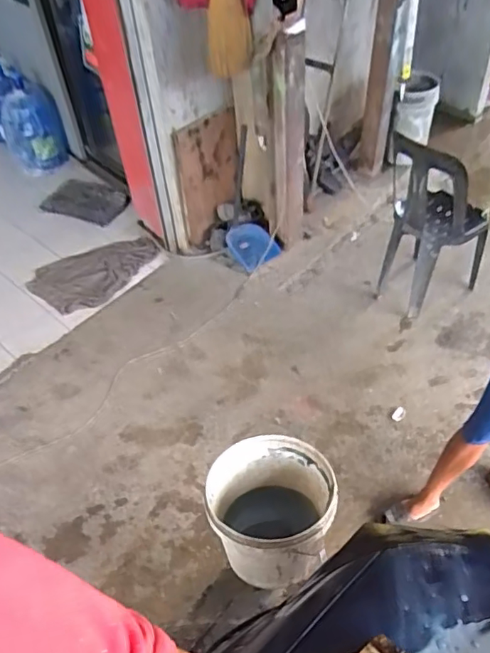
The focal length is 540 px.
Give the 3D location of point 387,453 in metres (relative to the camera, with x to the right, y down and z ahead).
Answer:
(0.669, 0.632, 2.446)

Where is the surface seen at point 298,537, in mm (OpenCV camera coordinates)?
(122, 495, 1146)

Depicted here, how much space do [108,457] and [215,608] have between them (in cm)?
130.4

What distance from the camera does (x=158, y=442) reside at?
2564 mm

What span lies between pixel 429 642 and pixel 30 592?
54.2cm

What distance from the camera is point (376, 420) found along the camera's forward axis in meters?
2.59

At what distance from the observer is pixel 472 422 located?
71.37 inches

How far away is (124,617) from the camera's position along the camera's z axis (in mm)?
346

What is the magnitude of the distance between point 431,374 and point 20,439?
2.06 m

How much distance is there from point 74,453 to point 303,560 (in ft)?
5.24

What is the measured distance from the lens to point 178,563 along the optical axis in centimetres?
199.8

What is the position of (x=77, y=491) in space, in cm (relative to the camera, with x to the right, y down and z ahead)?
(-74.4, 76.6, 231.1)

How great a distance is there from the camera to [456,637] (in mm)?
603

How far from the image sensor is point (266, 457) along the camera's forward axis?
1.41 m

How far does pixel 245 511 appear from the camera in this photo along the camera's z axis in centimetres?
152.5

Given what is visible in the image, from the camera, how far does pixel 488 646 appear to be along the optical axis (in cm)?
58.7
